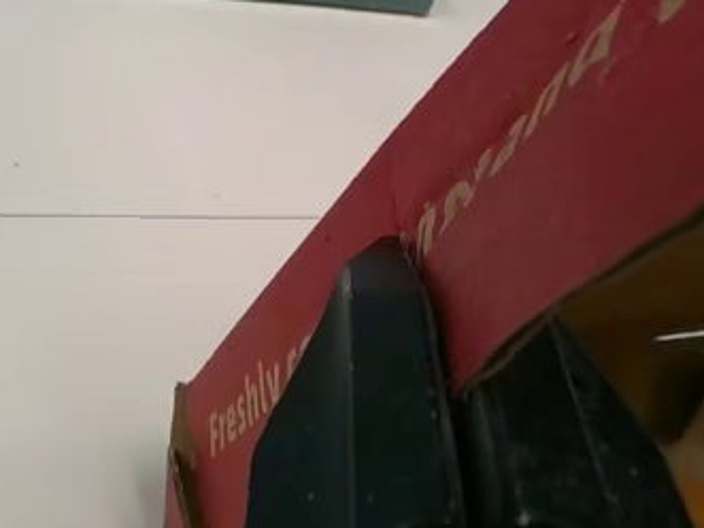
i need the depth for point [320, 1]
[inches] approximately 18.2 in
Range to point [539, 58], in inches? approximately 3.2 in
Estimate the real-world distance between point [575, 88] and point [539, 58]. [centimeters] approximately 0.9 cm
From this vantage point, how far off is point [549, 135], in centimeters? approximately 7.4 cm
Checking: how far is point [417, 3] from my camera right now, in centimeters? approximately 48.2 cm
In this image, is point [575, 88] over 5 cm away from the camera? yes
